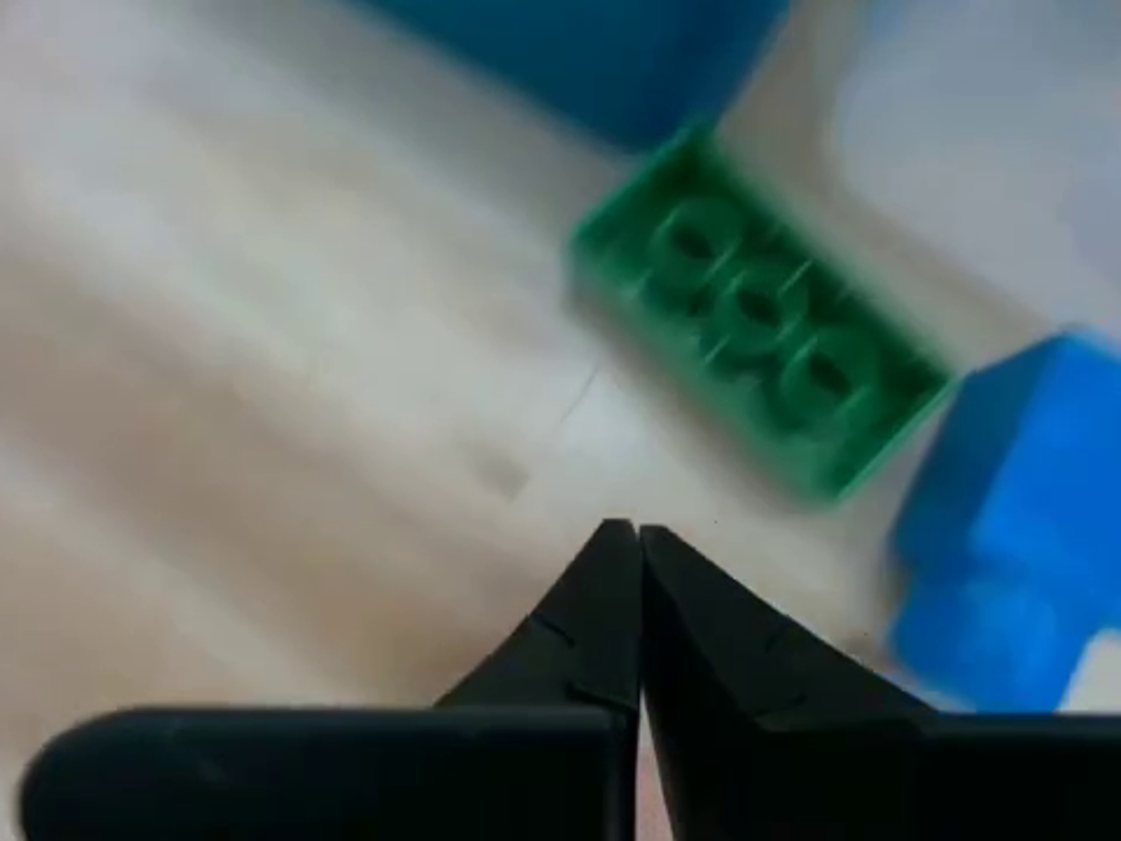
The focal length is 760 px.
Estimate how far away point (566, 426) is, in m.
0.148
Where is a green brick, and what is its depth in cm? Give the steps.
Location: (739, 300)
Edge pixels: (629, 188), (890, 449)
Size in the image = √((890 - 629)² + (449 - 188)²) = 369 px
Actual size ≈ 6.3 cm
Depth = focal length × actual size / size in the image = 760 × 6.3 / 369 = 13.0 cm
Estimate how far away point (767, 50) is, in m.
0.162
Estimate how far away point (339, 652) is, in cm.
14.0
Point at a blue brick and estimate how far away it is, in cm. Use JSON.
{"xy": [1070, 477], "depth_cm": 11.3}
